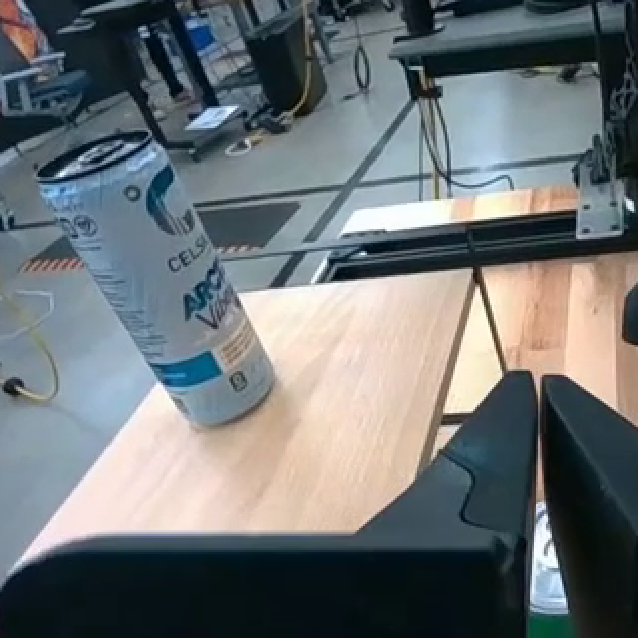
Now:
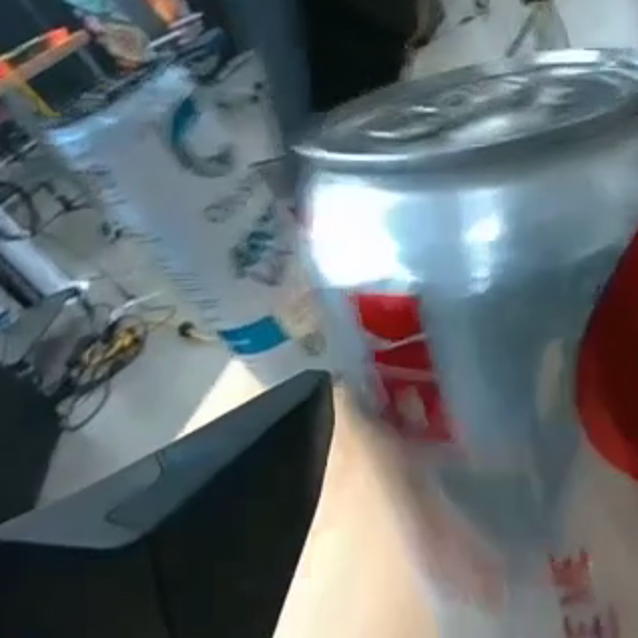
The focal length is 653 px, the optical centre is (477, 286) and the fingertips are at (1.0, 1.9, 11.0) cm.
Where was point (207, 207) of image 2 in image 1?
[170, 258]
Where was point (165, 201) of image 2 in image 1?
[137, 252]
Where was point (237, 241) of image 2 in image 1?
[189, 288]
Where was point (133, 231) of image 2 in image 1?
[101, 273]
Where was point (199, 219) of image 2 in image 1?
[163, 268]
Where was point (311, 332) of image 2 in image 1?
[238, 370]
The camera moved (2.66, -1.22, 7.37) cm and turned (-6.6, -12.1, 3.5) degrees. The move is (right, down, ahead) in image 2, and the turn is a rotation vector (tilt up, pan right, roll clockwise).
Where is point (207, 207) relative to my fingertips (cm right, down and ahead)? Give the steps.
Same point in image 1: (170, 258)
Lens distortion: small
With the camera's turn undone = (170, 258) rotated by (6.6, 12.1, -3.5) degrees = (320, 200)
Parallax in x = 320 - 207 = 113 px
Pixels from centre = 320 - 477 = -157 px
Depth = (focal length * move right - pixels from centre * move ahead) / parallax = (653 * 2.66 - (-157) * 7.37) / 113 = (1736.98 - (-1157.09)) / 113 = 2894.07 / 113 = 25.6 cm
Right of the camera = (x - centre x) * depth / focal length = (207 - 477) * 25.6 / 653 = -10.6 cm
Down from the camera = (y - centre y) * depth / focal length = (207 - 286) * 25.6 / 653 = -3.1 cm
Offset = (right, down, depth) - fingertips = (-10.6, -3.1, 25.6) - (1.0, 1.9, 11.0) = (-11.6, -5.0, 14.6) cm
Between the fingers? no
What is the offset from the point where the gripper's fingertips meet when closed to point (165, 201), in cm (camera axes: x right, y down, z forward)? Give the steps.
Same point in image 1: (137, 252)
Lens distortion: small
With the camera's turn undone = (137, 252) rotated by (6.6, 12.1, -3.5) degrees = (291, 197)
Parallax in x = 291 - 165 = 126 px
Pixels from centre = 291 - 477 = -186 px
Depth = (focal length * move right - pixels from centre * move ahead) / parallax = (653 * 2.66 - (-186) * 7.37) / 126 = (1736.98 - (-1370.82)) / 126 = 3107.8 / 126 = 24.7 cm
Right of the camera = (x - centre x) * depth / focal length = (165 - 477) * 24.7 / 653 = -11.8 cm
Down from the camera = (y - centre y) * depth / focal length = (201 - 286) * 24.7 / 653 = -3.2 cm
Offset = (right, down, depth) - fingertips = (-11.8, -3.2, 24.7) - (1.0, 1.9, 11.0) = (-12.8, -5.1, 13.7) cm
Between the fingers? no
